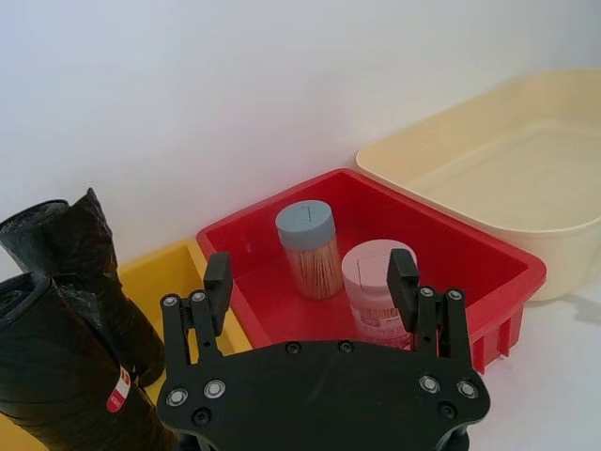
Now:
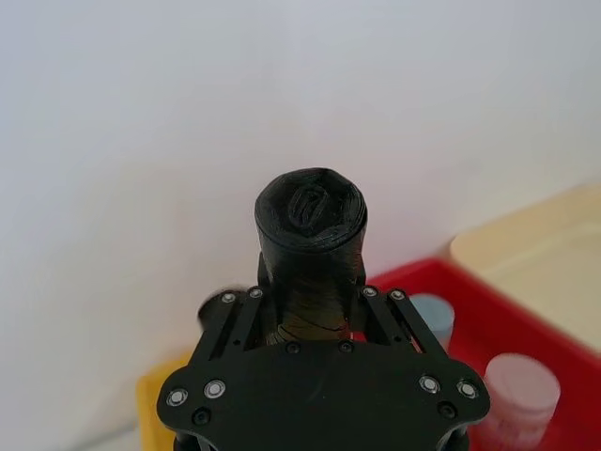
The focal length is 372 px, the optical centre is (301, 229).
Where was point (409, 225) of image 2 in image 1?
[301, 136]
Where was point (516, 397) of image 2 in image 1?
[365, 279]
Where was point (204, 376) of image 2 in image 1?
on the gripper
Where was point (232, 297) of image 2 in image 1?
on the gripper
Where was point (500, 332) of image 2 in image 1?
[399, 231]
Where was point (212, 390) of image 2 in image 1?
on the gripper
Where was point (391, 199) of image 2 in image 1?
[267, 106]
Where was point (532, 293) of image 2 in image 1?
[460, 196]
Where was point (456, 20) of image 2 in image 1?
out of view
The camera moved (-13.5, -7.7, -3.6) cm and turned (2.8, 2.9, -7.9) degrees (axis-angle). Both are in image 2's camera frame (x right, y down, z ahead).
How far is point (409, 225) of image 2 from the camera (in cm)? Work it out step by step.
Match in image 1: (301, 136)
Lens distortion: small
Corrected for the turn = (301, 136) rotated by (-2.8, -2.9, 7.9) degrees = (294, 155)
Disparity in x = 294 - 409 = -115 px
Pixels from centre = 294 - 301 = -7 px
Depth = (focal length × move right - pixels from centre × move ahead) / disparity = (372 × (-13.5) - (-7) × (-3.6)) / (-115) = (-5022 - 25.2) / (-115) = -5047.2 / (-115) = 43.9 cm
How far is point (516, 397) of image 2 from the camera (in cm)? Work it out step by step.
Match in image 1: (365, 279)
Lens distortion: small
Corrected for the turn = (365, 279) rotated by (-2.8, -2.9, 7.9) degrees = (338, 304)
Disparity in x = 338 - 516 = -178 px
Pixels from centre = 338 - 301 = 37 px
Depth = (focal length × move right - pixels from centre × move ahead) / disparity = (372 × (-13.5) - 37 × (-3.6)) / (-178) = (-5022 - (-133.2)) / (-178) = -4888.8 / (-178) = 27.5 cm
